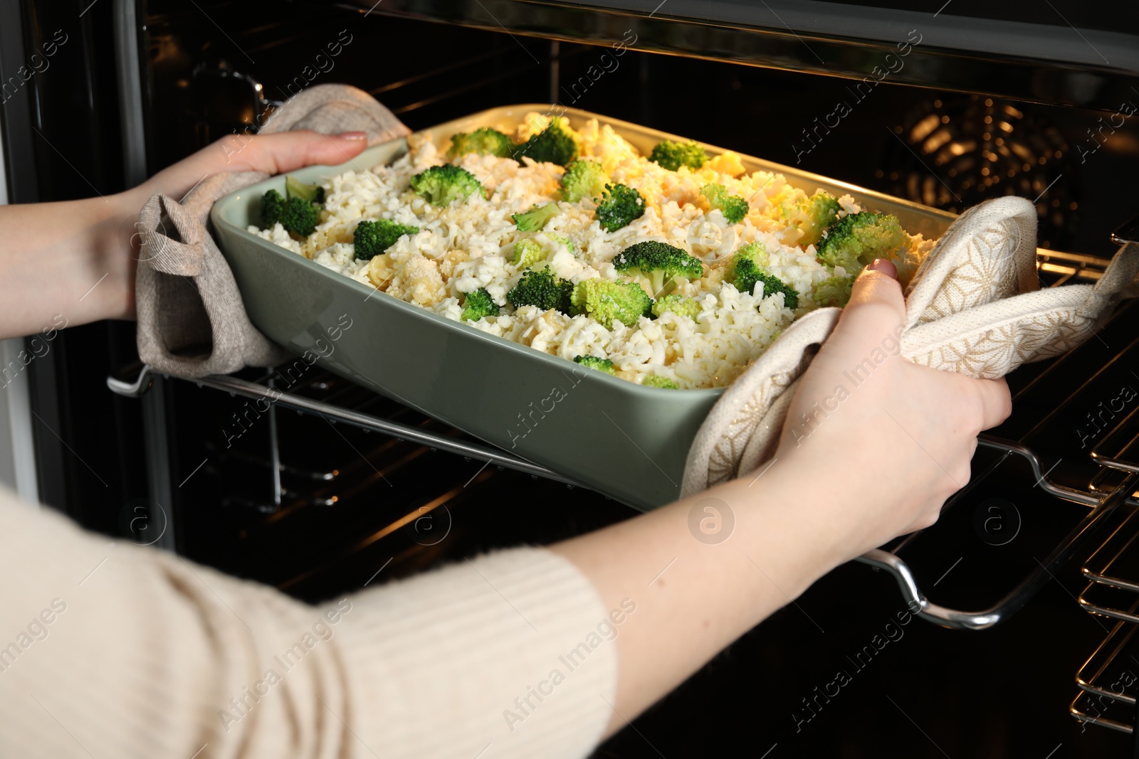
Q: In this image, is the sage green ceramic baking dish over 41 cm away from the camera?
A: Yes.
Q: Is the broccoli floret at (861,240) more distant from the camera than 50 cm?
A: Yes.
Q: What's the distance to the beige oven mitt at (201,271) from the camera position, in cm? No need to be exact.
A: 80 cm.
